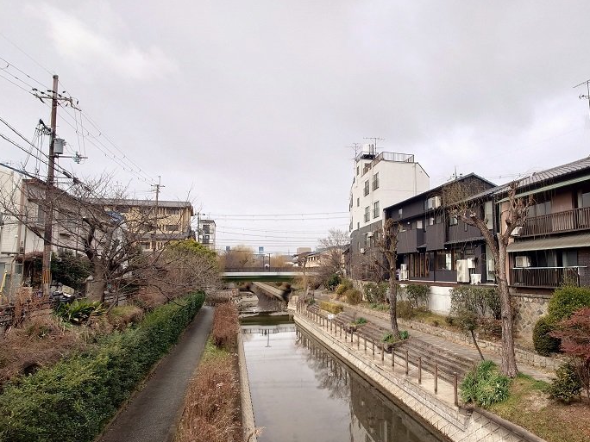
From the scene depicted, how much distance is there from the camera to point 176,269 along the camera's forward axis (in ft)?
75.8

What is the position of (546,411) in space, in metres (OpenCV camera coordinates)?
(6.09, 4.60, 9.11)

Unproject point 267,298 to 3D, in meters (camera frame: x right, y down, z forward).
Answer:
(-4.41, 13.09, 66.33)

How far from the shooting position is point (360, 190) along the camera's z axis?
44381mm

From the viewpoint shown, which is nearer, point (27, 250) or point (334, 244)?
point (27, 250)

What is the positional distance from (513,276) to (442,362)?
621cm

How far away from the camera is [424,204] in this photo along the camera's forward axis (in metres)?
28.9

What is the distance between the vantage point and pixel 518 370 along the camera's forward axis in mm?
12034

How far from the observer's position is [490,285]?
1924cm

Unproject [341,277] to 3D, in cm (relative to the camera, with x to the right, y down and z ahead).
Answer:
(575, 682, 4724)

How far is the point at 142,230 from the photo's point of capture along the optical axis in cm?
1629

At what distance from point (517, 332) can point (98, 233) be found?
63.1 ft

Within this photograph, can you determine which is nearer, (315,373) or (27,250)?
(315,373)

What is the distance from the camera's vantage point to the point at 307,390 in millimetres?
17935

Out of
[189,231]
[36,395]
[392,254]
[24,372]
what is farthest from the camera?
[189,231]

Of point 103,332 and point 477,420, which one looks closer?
point 477,420

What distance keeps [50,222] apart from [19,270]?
12.5 feet

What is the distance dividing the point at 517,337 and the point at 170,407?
529 inches

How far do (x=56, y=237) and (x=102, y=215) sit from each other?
1034cm

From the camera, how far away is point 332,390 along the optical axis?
57.9 feet

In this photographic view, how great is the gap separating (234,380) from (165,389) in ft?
7.70

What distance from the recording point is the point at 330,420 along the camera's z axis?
14239mm

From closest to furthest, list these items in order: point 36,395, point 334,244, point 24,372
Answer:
point 36,395 < point 24,372 < point 334,244
